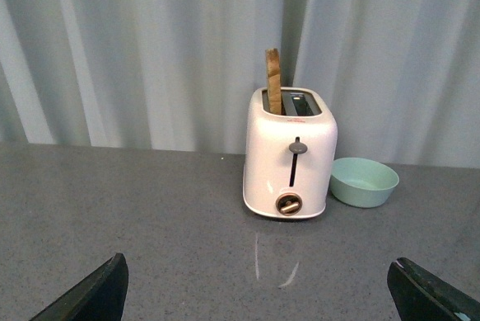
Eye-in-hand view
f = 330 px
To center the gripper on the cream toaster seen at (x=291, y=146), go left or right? right
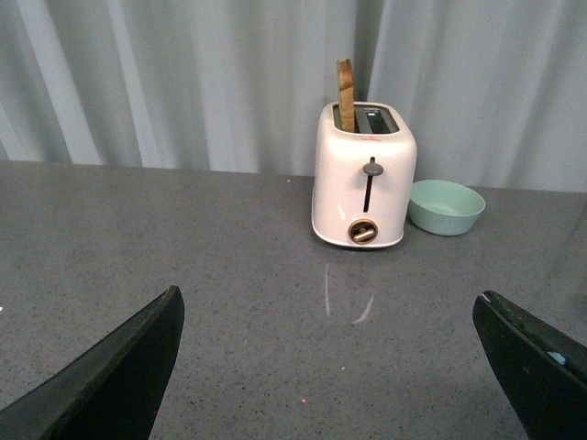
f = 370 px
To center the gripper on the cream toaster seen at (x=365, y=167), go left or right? right
